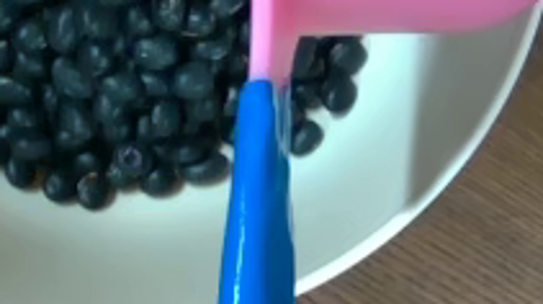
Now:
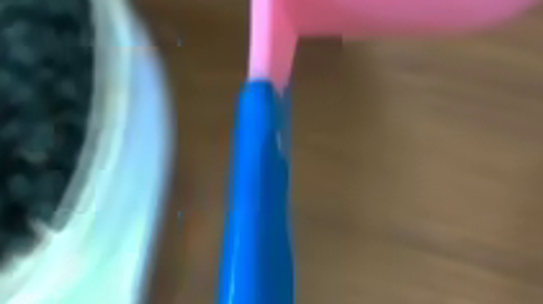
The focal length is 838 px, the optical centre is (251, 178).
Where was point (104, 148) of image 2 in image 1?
[487, 123]
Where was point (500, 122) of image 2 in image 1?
out of view
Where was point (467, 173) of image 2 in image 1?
out of view
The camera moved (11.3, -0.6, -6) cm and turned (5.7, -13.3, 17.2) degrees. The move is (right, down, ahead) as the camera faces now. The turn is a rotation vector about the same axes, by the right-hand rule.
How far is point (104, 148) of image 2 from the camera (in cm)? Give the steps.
In image 1: (487, 123)
Lens distortion: small
With the camera's turn undone = (487, 123) rotated by (-5.7, 13.3, -17.2) degrees = (693, 100)
Parallax in x = 693 - 104 = 589 px
Pixels from centre = 693 - 251 = 442 px
Depth = (focal length * move right - pixels from centre * move ahead) / parallax = (838 * 11.3 - 442 * (-6)) / 589 = (9469.4 - (-2652)) / 589 = 12121.4 / 589 = 20.6 cm
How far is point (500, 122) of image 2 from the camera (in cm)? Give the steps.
In image 1: out of view, so can't triangulate
Estimated depth ≈ 29.3 cm
